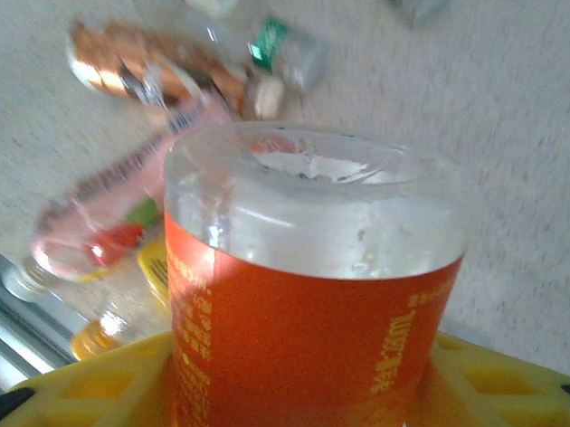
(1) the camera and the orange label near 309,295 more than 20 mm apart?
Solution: Yes.
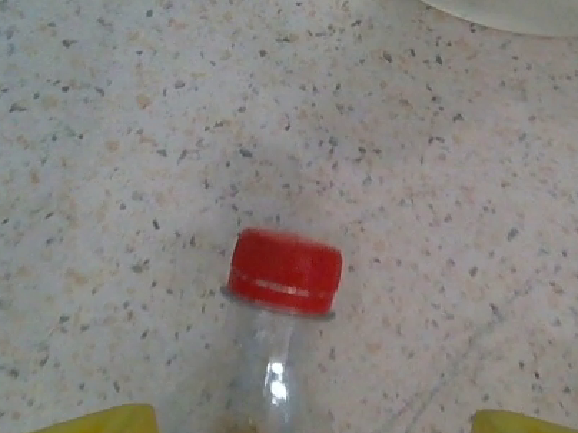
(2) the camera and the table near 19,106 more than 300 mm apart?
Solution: No.
